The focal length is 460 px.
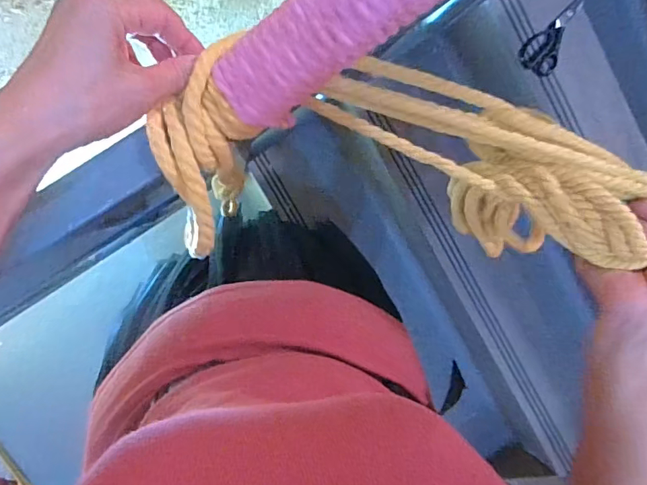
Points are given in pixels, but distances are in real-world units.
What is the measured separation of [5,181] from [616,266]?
17.22 inches

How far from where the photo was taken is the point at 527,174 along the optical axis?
15.72 inches

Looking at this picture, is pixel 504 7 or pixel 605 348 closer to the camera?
pixel 605 348

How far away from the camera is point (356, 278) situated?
3.224ft

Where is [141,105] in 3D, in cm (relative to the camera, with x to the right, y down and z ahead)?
(-11.1, -8.3, 27.9)

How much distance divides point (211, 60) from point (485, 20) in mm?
715

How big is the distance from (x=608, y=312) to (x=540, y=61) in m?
0.611

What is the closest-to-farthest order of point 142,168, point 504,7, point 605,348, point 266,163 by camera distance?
point 142,168 → point 605,348 → point 504,7 → point 266,163

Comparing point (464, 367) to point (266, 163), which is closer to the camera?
point (266, 163)

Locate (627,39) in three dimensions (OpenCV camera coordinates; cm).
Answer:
(55.4, -37.1, 87.6)

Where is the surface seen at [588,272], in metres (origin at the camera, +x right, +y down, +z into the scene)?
(0.227, 0.026, 0.408)

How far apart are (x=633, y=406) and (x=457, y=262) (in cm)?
77.0

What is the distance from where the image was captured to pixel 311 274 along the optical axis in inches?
39.08

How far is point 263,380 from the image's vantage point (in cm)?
32.8

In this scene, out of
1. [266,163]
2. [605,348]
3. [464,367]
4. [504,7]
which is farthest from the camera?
[464,367]

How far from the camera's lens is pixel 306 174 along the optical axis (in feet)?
3.869

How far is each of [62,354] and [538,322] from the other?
122.7 centimetres

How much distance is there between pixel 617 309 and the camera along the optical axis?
1.234ft

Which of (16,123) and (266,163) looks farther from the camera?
(266,163)

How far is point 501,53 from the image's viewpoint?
86.3 cm

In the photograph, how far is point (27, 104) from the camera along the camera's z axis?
241 mm

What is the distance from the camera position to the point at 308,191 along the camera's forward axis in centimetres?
119.0

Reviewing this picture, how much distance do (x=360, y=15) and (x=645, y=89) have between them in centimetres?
88.1
